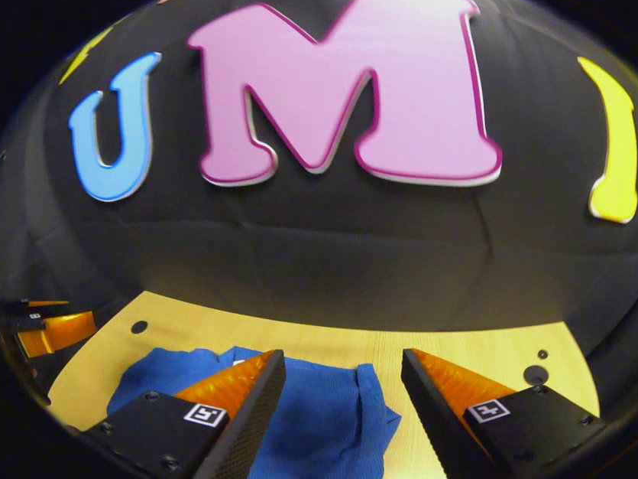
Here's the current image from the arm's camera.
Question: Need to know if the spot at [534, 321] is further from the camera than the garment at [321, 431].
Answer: Yes.

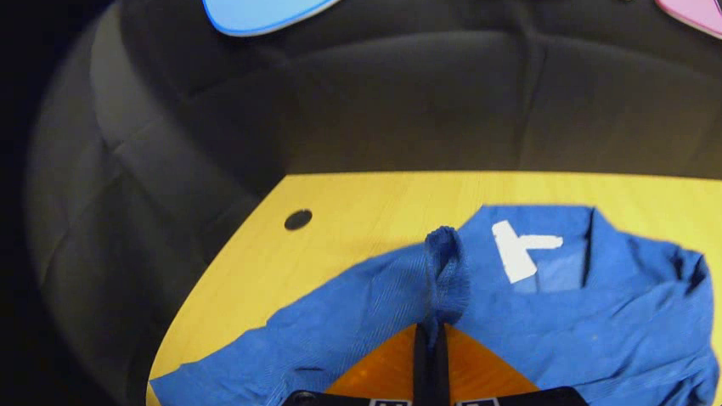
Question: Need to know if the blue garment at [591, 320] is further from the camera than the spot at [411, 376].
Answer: Yes.

